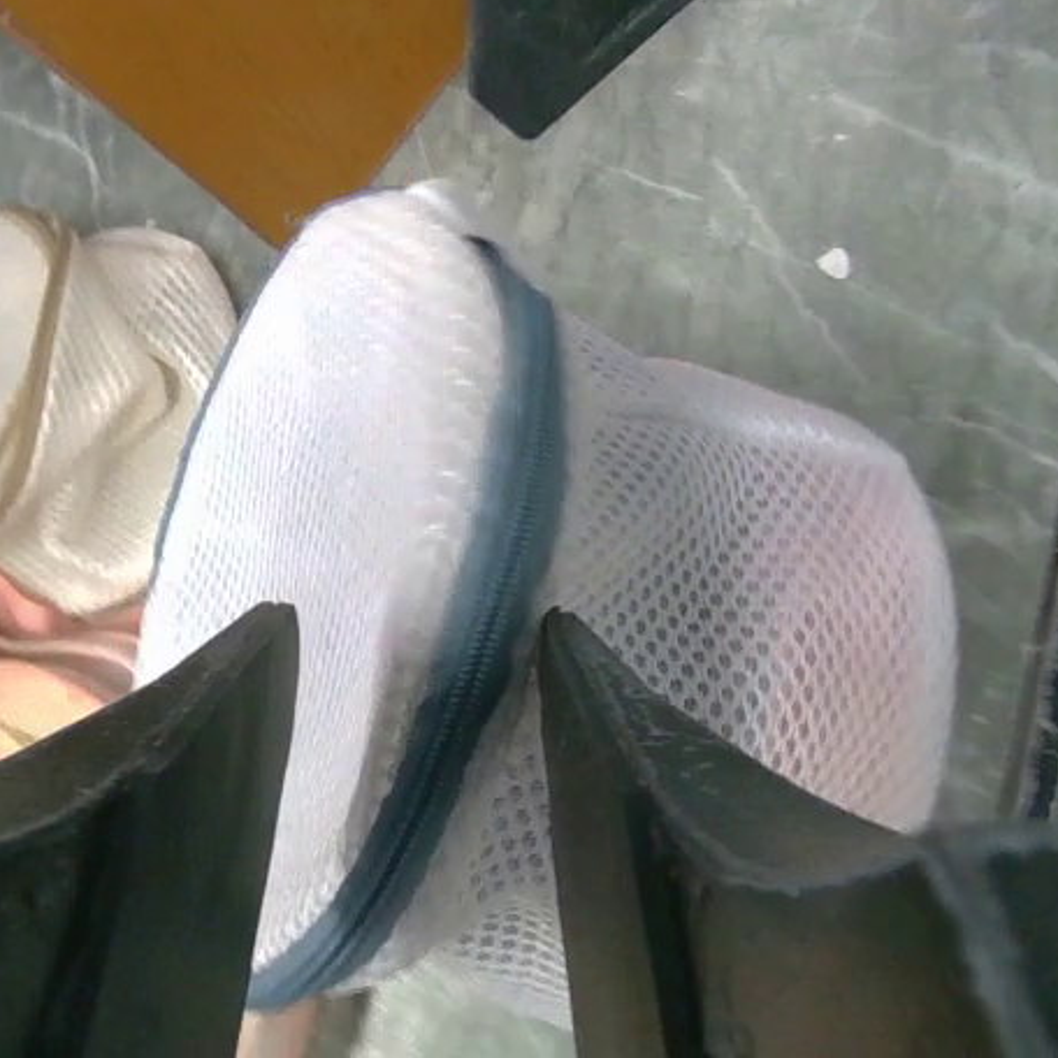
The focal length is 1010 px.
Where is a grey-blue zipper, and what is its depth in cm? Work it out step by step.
Position in the image: (513, 530)
Endpoints: (340, 983), (544, 298)
Size in pixels = √((544 - 340)² + (983 - 298)²) = 715 px
True size ≈ 10.8 cm
Depth = focal length × true size / size in pixels = 1010 × 10.8 / 715 = 15.3 cm
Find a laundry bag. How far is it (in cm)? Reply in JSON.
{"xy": [458, 472], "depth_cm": 15.0}
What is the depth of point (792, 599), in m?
0.190
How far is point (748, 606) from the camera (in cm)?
18.7
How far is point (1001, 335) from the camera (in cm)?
28.3
